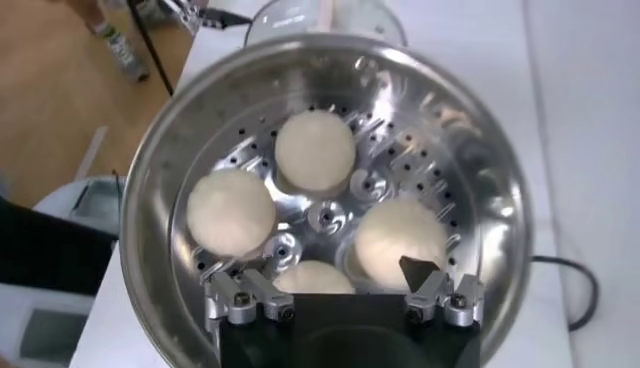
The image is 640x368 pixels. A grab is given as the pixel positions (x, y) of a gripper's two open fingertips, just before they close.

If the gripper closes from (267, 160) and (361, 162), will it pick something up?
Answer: Yes

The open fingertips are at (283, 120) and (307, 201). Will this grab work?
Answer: Yes

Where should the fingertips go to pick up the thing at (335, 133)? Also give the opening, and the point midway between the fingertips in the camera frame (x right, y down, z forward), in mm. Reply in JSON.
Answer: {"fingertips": [[268, 159], [361, 150]], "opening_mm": 90, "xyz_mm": [-8, -29, 315]}

